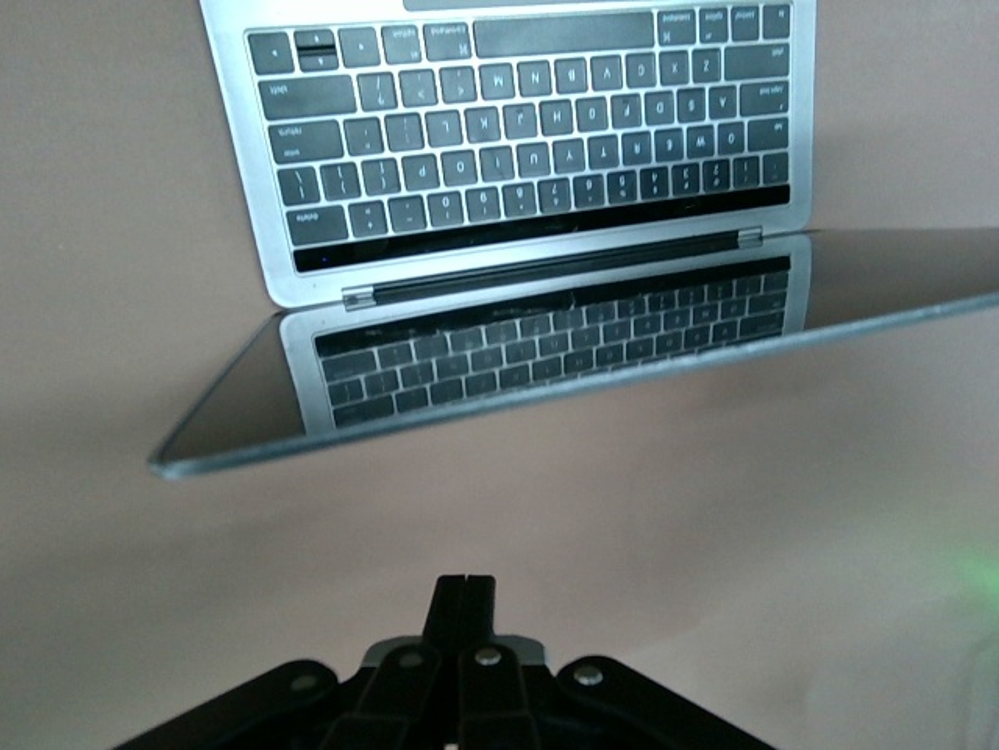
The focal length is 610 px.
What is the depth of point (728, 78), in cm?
31.8
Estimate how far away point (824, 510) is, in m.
0.42
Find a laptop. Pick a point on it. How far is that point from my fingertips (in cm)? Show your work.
Where the fingertips would meet: at (466, 610), depth ≈ 16.4 cm
Laptop: at (465, 152), depth ≈ 29.3 cm
Ahead = object depth − fingertip depth = 29.3 − 16.4 = 12.9 cm
Right of the fingertips ≈ -0.8 cm
Down from the fingertips ≈ -17.4 cm
Straight-line distance = √(ahead² + right² + down²) = √(12.9² + (-0.8)² + (-17.4)²) = 21.7 cm
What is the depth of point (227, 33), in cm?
25.5
